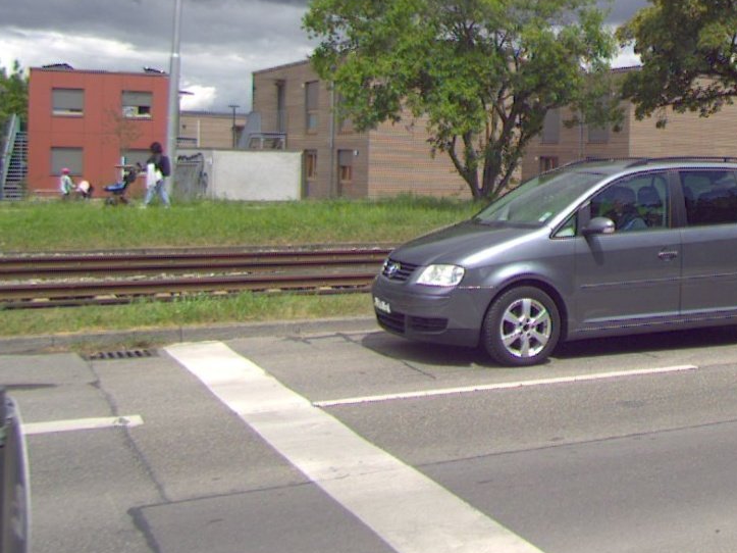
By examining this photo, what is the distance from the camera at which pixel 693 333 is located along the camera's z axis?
351 inches

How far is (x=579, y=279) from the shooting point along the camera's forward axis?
8.00 m

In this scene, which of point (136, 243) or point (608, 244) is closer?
point (608, 244)

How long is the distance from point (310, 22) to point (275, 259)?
9744mm

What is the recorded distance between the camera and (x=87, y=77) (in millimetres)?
53960

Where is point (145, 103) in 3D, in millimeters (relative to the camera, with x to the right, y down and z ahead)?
(-11286, -8687, 54610)

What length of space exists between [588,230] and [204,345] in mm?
3401

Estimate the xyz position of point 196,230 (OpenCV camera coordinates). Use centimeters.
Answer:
(-290, -81, 1839)

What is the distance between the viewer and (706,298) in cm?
841

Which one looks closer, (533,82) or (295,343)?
(295,343)

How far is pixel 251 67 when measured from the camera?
52.2 m

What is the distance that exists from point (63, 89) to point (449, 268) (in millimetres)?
49549

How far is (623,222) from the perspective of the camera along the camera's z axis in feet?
28.2

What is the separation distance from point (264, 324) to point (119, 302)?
231 cm

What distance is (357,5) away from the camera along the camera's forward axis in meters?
22.3

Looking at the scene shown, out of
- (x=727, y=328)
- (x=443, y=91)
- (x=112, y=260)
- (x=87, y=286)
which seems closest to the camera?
(x=727, y=328)

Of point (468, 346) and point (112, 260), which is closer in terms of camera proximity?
point (468, 346)

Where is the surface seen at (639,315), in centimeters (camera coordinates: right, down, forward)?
(228, 33, 828)

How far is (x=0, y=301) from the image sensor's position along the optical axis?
1096cm

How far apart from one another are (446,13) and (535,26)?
3190mm

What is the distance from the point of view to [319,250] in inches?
687

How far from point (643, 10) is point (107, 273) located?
15464 millimetres

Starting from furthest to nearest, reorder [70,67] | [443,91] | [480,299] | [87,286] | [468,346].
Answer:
1. [70,67]
2. [443,91]
3. [87,286]
4. [468,346]
5. [480,299]
